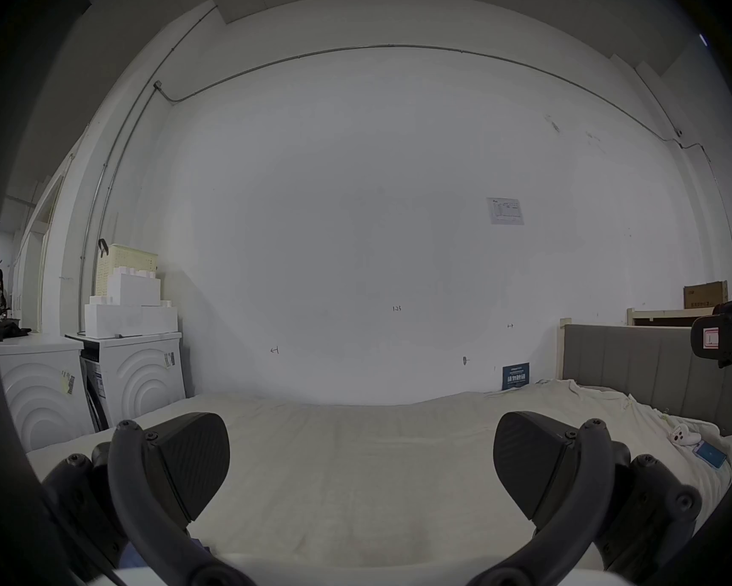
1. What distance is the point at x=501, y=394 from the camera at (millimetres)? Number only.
984
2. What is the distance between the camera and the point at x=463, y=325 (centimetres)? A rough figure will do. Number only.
114
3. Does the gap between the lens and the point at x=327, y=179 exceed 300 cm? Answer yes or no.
No.
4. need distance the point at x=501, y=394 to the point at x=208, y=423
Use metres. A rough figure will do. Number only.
1.24
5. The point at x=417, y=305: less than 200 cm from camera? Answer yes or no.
Yes.
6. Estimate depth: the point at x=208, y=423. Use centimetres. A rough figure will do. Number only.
7
